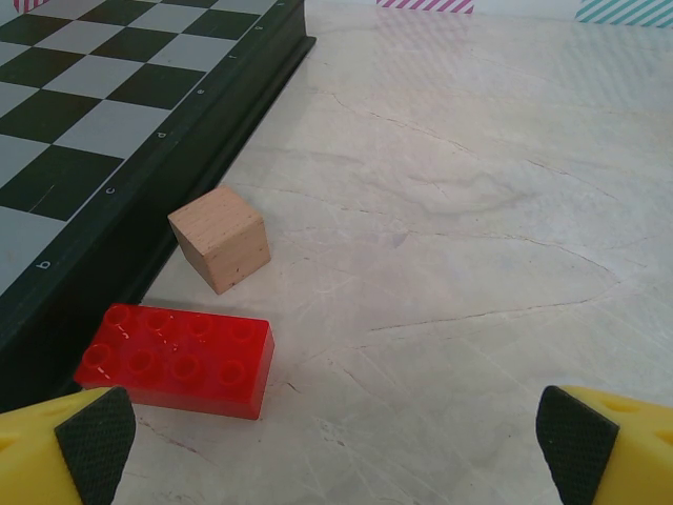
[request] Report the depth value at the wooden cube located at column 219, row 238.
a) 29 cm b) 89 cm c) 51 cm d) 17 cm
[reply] d)
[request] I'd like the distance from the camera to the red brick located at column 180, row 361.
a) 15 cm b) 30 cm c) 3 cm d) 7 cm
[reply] a)
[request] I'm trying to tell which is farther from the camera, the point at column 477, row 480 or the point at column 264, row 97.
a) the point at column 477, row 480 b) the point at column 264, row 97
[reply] b)
